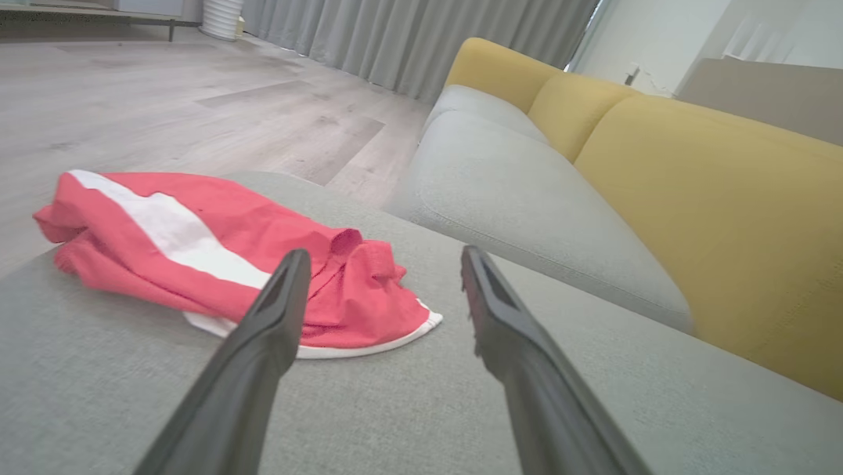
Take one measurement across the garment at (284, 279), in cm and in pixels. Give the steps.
Physical size ≈ 28.3 cm
Edge pixels: (56, 195), (426, 332)
Apparent size = √((426 − 56)² + (332 − 195)²) = 395 px
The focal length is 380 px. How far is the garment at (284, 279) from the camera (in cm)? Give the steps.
Distance from the camera = focal length × physical size / apparent size = 380 × 28.3 / 395 = 27.2 cm
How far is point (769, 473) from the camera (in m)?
0.282
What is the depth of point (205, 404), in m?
0.062
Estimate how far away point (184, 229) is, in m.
0.288
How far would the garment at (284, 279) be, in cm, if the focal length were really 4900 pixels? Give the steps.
Distance from the camera = focal length × physical size / apparent size = 4900 × 28.3 / 395 = 351.1 cm
